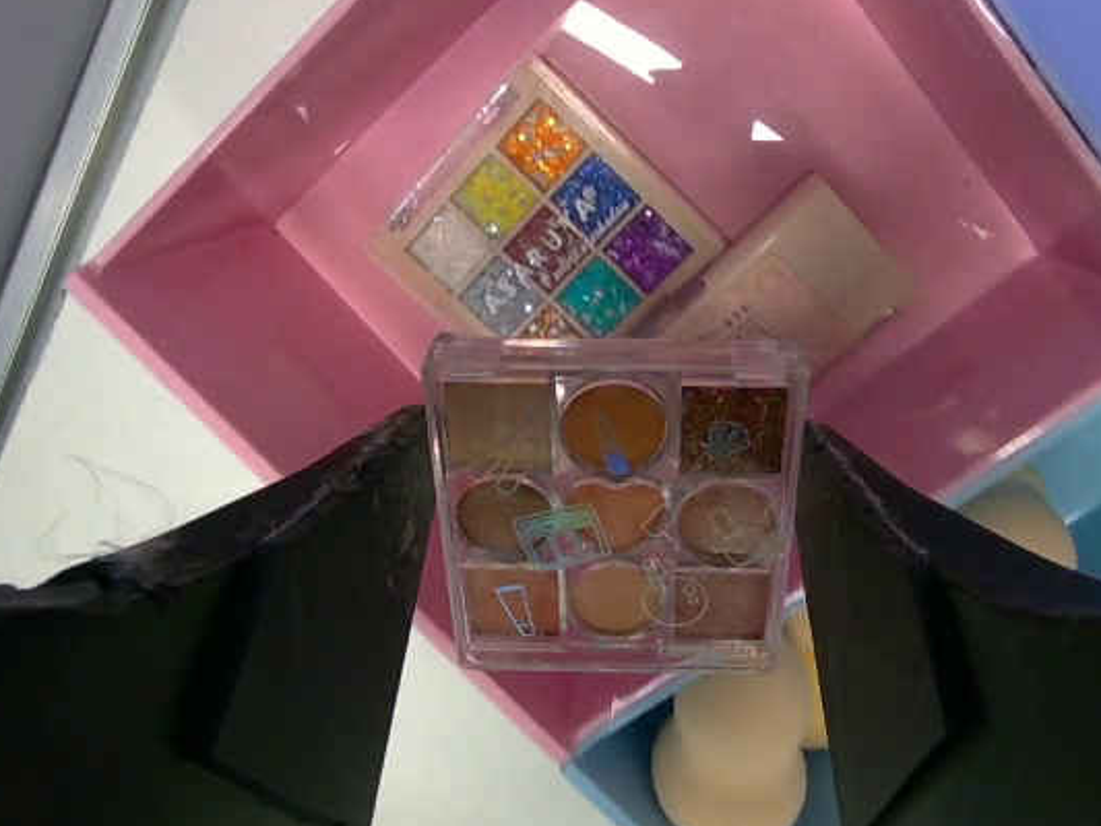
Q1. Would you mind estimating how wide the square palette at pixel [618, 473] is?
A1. Roughly 0.062 m

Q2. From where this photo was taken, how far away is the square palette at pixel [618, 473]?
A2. Roughly 0.139 m

